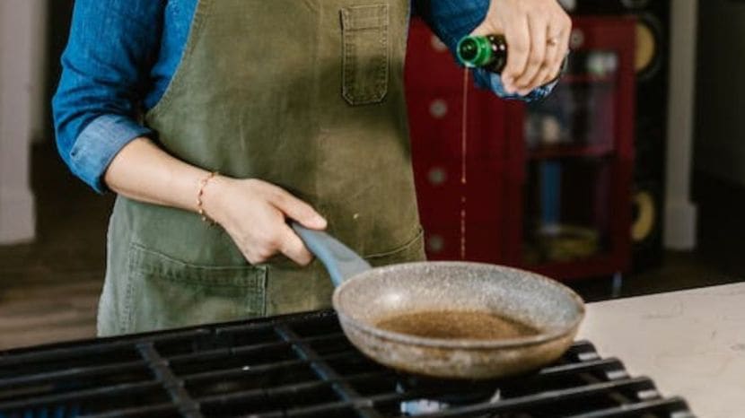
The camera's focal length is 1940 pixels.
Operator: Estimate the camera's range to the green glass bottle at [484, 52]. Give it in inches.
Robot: 88.9
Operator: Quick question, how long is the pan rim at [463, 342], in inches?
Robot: 9.6
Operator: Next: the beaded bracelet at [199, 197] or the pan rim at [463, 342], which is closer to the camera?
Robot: pan rim
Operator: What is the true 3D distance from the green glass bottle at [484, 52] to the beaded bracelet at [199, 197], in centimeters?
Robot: 39.8
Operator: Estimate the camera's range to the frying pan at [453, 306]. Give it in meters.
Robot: 2.108
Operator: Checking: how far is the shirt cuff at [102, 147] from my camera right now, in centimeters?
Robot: 243.0
